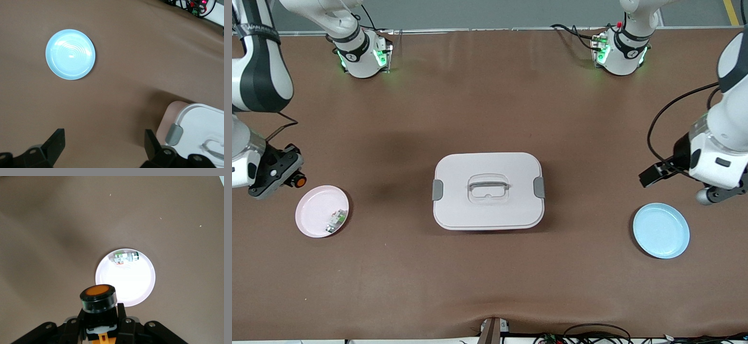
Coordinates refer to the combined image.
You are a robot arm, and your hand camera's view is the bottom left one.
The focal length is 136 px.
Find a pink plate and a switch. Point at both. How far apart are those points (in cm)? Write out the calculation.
Pink plate: pixel (140, 288), depth ≈ 43.3 cm
Switch: pixel (98, 299), depth ≈ 11.8 cm
Difference across the image ≈ 11.5 cm
Depth difference = 43.3 − 11.8 = 31.5 cm
Distance = √(difference across the image² + depth difference²) = √(11.5² + 31.5²) = 33.5 cm
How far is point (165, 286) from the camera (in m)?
0.440
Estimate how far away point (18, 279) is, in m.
0.422
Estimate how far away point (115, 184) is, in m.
0.392
